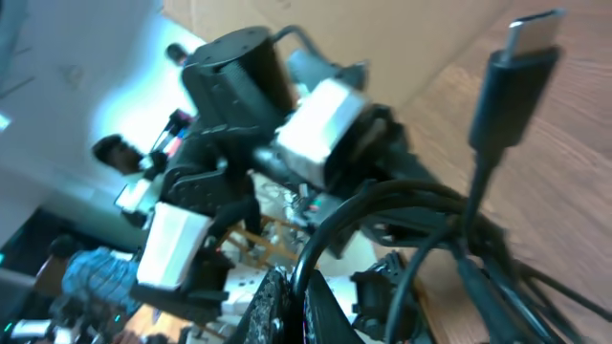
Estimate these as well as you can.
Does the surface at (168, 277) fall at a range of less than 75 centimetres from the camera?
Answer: Yes.
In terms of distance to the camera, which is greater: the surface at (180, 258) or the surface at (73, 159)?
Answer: The surface at (73, 159).
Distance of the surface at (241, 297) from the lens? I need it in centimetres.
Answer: 44.0 centimetres.
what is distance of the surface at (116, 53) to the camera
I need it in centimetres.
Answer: 350.2 centimetres.
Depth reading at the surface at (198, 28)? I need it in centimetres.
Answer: 75.7 centimetres.
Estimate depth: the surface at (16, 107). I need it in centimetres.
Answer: 361.7 centimetres.
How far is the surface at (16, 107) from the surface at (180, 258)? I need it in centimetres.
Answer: 465.8 centimetres.
